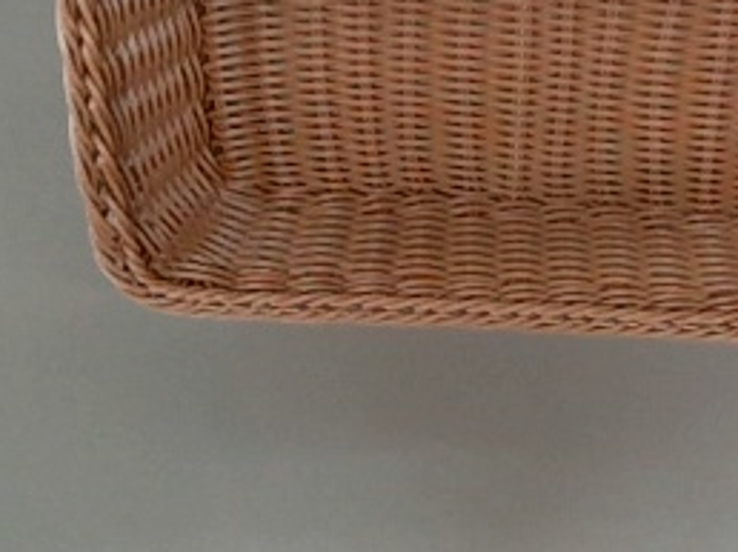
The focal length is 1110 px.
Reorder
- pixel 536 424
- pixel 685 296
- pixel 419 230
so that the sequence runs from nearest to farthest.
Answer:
pixel 685 296 < pixel 419 230 < pixel 536 424

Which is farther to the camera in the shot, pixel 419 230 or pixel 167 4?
pixel 419 230

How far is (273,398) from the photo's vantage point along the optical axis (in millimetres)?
576

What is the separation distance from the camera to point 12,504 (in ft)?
2.054

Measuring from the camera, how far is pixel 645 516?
58.3 cm

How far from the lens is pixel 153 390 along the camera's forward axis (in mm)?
583

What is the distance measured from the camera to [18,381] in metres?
0.590

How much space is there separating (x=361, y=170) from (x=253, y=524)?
21.4 centimetres

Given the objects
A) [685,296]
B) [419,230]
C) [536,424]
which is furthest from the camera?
[536,424]

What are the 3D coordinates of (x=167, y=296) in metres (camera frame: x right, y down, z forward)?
(-0.080, 0.007, 0.479)

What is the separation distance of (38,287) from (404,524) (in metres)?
0.218

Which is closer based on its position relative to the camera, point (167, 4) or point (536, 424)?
point (167, 4)

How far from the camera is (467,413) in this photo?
567mm

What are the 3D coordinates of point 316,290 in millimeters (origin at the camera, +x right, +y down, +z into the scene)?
(-21, 6, 478)

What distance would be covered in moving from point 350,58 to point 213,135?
0.236 feet

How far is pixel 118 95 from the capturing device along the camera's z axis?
1.498ft

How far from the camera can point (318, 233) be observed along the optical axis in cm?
50.4

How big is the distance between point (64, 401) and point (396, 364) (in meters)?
0.165

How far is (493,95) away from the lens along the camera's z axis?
48.3 cm

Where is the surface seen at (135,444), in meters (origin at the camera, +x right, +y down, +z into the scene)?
(-0.114, 0.084, 0.599)

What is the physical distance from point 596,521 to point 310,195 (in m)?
0.233

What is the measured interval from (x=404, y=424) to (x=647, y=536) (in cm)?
14.6
